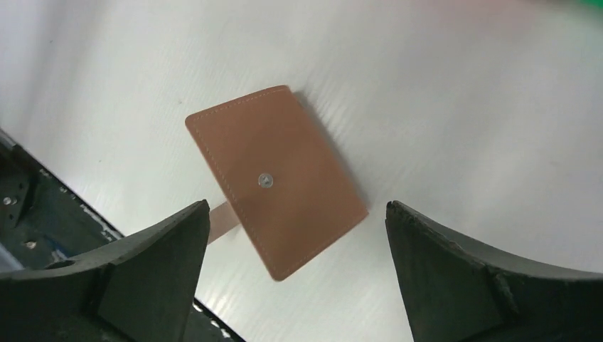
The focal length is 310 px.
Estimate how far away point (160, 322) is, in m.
0.097
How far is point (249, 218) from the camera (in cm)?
17.6
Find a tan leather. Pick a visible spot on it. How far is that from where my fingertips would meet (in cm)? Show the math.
Where the fingertips would meet: at (296, 206), depth ~ 15.0 cm
Tan leather: at (258, 137), depth ~ 19.3 cm
Forward = object depth - fingertip depth = 19.3 - 15.0 = 4.3 cm
Right of the fingertips ~ -2.4 cm
Down from the fingertips ~ -3.9 cm
Distance = sqrt(forward**2 + right**2 + down**2) = sqrt(4.3**2 + (-2.4)**2 + (-3.9)**2) = 6.3 cm
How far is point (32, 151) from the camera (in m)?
0.332
